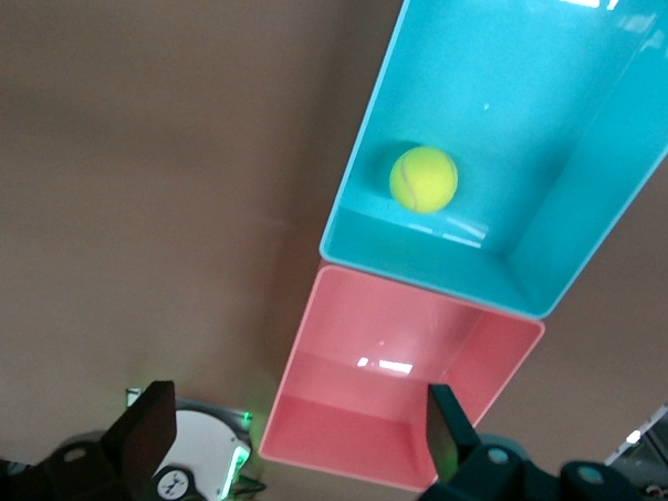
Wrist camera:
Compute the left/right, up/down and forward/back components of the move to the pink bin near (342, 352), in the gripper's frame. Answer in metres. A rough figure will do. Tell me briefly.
Go 0.03 meters right, 0.15 meters down and 0.41 meters forward.
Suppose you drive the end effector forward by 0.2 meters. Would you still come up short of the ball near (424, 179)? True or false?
true
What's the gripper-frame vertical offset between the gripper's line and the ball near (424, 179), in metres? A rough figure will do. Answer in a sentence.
From the hand camera's perspective, the ball near (424, 179) is offset from the gripper centerline by 0.09 meters up.
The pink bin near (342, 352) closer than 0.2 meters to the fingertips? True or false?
false
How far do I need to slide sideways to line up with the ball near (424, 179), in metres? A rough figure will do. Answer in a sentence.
Lining my fingers up with the ball near (424, 179) takes a sideways move of 0.10 meters right.
